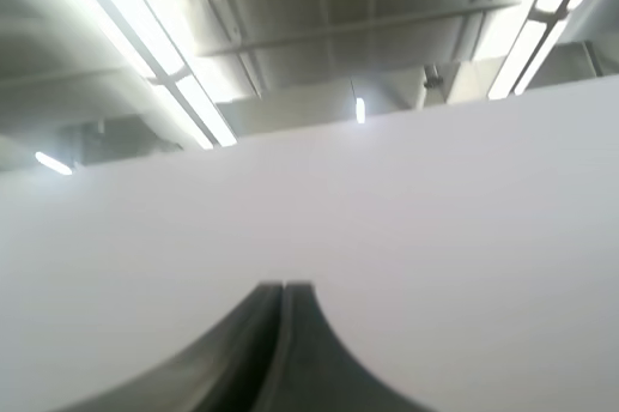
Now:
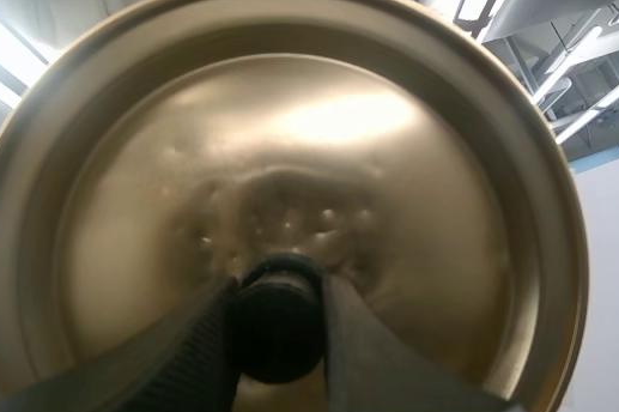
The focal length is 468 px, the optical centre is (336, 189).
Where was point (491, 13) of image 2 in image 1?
[570, 5]
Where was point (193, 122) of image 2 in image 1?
out of view
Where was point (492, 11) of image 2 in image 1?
[571, 3]
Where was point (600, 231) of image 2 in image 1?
[613, 128]
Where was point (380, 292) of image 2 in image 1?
out of view
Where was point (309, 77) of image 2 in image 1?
out of view
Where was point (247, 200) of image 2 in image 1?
out of view
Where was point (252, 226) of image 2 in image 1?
out of view
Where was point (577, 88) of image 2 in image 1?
out of view
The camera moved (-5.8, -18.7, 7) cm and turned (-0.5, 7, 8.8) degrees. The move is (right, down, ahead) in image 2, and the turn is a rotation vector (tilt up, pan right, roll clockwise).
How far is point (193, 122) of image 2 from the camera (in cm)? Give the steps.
Match in image 1: out of view, so can't triangulate
Estimated depth ≈ 14.2 cm
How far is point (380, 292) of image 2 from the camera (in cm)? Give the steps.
Match in image 1: out of view, so can't triangulate
Estimated depth ≈ 14.6 cm
